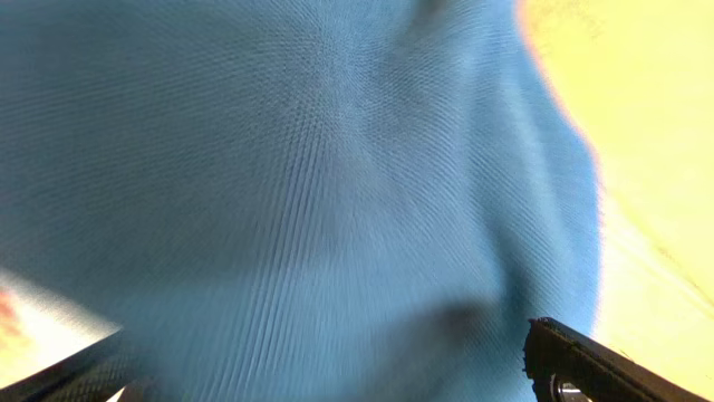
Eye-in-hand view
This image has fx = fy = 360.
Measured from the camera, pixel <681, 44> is 26 centimeters away.
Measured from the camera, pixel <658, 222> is 39 centimeters away.
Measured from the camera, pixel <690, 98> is 28 centimeters away.
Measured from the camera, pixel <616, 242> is 39 centimeters away.
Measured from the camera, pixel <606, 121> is 34 centimeters away.
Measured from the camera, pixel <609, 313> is 38 centimeters away.
